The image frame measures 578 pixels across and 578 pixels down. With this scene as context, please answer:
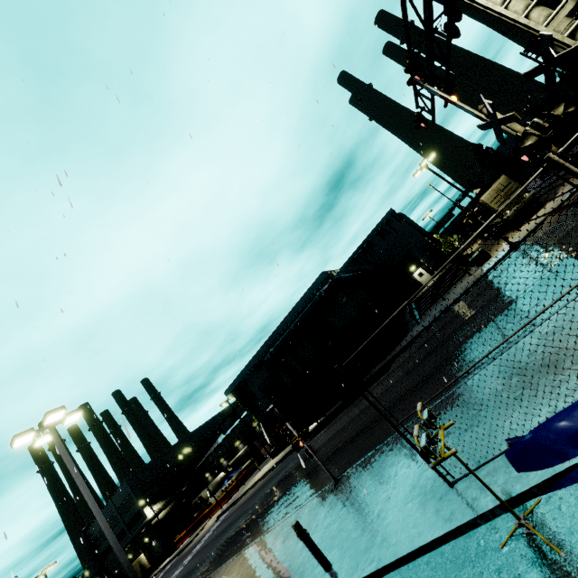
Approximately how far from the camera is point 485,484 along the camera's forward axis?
4027mm

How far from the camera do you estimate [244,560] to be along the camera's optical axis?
41.8ft

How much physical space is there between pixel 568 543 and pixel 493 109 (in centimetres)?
869

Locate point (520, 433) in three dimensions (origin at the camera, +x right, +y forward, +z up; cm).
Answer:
(421, 525, -263)

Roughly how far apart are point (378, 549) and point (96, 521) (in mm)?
80977

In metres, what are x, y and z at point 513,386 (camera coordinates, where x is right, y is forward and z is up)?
(5.14, 6.62, -2.25)

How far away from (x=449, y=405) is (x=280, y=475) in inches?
846

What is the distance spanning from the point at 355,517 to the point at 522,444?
5.13 m

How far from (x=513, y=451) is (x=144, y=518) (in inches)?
2685

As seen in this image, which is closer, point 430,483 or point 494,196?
point 430,483

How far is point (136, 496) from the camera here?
172 feet

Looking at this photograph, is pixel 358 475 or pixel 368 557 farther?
pixel 358 475

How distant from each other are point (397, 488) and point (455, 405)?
278 cm

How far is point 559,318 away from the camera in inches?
292

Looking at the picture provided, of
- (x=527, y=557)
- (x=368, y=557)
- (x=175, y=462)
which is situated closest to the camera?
(x=527, y=557)

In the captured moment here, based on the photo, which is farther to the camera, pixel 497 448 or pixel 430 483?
pixel 430 483

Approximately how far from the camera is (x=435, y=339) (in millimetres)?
18469

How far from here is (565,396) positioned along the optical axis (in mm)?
4723

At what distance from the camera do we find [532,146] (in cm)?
741

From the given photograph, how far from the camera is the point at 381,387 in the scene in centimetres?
1998

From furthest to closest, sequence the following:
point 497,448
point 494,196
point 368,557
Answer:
point 494,196
point 368,557
point 497,448

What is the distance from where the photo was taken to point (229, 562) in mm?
14414

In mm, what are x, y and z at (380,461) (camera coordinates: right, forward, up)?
(2969, 9359, -5572)
